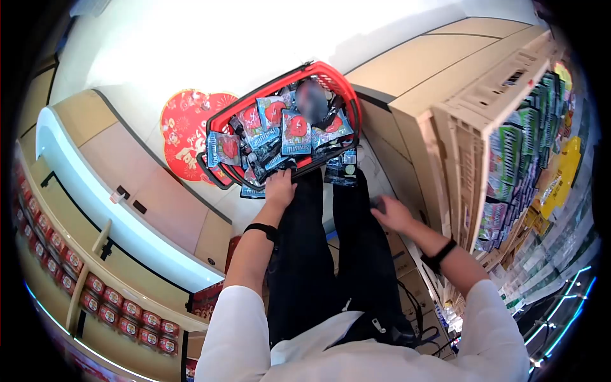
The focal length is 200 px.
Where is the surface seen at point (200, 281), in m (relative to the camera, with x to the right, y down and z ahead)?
(-0.554, 0.468, 0.807)

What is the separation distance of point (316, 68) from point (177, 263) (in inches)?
38.18

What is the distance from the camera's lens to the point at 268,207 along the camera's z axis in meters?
0.479

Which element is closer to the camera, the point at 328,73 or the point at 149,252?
the point at 328,73

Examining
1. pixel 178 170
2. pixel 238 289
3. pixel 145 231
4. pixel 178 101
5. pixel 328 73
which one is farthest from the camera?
pixel 178 170

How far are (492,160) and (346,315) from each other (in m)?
0.453

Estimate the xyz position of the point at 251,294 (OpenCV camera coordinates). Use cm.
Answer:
(-8.9, 16.3, 26.3)

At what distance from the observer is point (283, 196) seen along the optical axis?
51.4 centimetres

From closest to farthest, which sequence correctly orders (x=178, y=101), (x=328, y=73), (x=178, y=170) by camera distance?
(x=328, y=73) → (x=178, y=101) → (x=178, y=170)

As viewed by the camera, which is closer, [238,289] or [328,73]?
[238,289]

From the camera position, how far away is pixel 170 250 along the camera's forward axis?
0.679 metres

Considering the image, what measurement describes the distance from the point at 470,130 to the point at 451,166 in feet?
0.461

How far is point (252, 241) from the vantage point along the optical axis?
0.359 m

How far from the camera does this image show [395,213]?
1.496 ft

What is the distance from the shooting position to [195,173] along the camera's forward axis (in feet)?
3.108

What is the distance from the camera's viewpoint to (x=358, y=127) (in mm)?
583

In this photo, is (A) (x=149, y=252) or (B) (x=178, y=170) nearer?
(A) (x=149, y=252)

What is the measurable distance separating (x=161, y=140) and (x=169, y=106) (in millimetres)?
195

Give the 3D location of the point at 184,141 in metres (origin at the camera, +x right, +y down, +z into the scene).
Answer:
(-0.641, -0.248, 0.838)

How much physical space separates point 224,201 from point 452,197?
45.41 inches

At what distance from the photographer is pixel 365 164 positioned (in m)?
1.048

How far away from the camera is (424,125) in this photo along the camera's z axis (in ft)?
0.911

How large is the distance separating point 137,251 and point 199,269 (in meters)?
0.330
